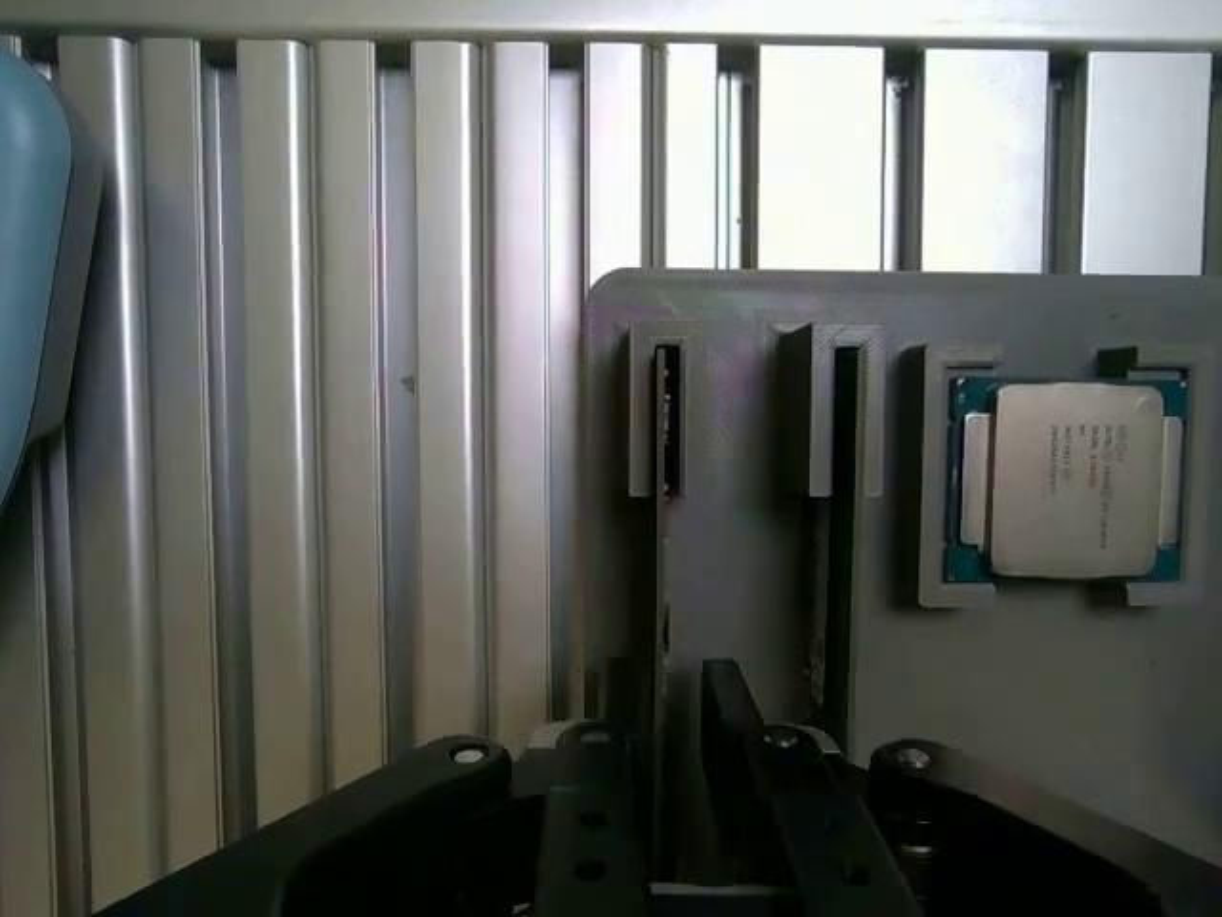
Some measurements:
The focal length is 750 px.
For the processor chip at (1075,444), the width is 1.5 in.
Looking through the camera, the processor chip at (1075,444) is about 6.3 in away.
